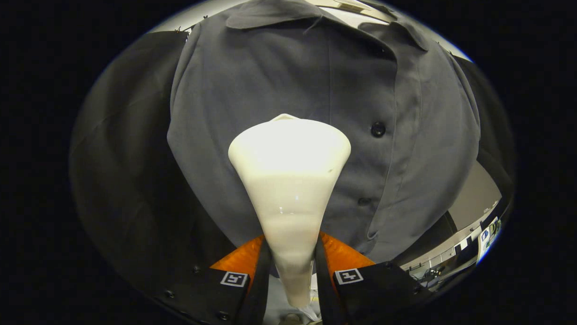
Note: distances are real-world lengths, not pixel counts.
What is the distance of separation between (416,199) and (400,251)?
0.20m

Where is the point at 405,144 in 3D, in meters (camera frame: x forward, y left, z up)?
(0.138, -0.133, 0.026)

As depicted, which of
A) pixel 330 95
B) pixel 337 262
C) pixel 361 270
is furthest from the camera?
pixel 330 95

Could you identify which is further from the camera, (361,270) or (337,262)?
(337,262)

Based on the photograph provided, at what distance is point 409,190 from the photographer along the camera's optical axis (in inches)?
6.73

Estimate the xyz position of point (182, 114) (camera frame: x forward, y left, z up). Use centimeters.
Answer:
(13.1, 11.4, 6.2)

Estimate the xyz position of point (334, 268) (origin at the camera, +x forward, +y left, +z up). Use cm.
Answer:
(7.2, -2.9, -7.6)

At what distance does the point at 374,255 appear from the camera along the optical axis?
24.2 centimetres

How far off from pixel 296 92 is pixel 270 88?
0.02 metres

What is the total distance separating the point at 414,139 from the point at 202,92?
0.24 metres

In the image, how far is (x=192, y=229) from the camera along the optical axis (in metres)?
0.64

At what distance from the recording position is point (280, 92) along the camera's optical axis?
0.415 ft

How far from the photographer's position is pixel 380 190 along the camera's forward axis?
6.58 inches

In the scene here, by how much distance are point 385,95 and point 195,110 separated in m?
0.19

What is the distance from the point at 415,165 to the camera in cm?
15.1

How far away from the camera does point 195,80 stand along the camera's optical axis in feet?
0.38

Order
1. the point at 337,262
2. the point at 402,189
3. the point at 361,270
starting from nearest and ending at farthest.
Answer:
the point at 361,270 → the point at 337,262 → the point at 402,189

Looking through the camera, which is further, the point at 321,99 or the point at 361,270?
the point at 321,99

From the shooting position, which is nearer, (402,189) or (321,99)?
(321,99)

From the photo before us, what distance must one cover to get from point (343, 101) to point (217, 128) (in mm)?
126

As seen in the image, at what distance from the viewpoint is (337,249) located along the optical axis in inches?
3.85

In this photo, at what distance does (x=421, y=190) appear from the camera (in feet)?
0.56

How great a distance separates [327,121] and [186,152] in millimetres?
157
